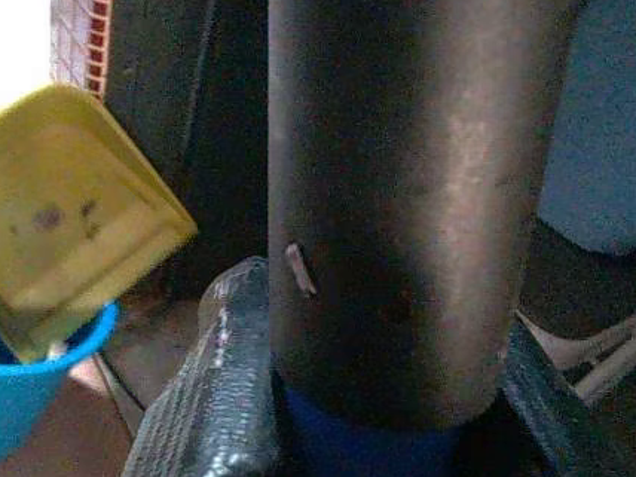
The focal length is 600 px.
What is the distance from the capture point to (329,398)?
0.194 ft

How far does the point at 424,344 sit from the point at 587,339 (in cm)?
71.3

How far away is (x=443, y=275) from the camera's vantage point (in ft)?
0.177

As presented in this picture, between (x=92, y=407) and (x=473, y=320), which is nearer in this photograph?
(x=473, y=320)

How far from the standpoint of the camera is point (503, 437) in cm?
6.2

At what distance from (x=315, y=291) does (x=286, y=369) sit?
10 millimetres

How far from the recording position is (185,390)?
0.209ft

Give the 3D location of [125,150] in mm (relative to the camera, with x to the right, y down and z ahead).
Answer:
(-245, -111, 760)

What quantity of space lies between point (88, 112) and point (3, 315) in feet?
0.916

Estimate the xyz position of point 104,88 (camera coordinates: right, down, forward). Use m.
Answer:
(-0.273, -0.192, 0.765)

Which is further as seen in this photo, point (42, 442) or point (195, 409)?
point (42, 442)

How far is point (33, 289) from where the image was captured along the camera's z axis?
0.766 metres

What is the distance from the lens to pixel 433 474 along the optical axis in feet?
0.206

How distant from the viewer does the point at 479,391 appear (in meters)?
0.061

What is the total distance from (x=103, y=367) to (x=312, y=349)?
0.992 meters

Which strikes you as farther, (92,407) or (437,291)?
(92,407)

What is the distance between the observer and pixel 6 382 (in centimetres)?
66.3
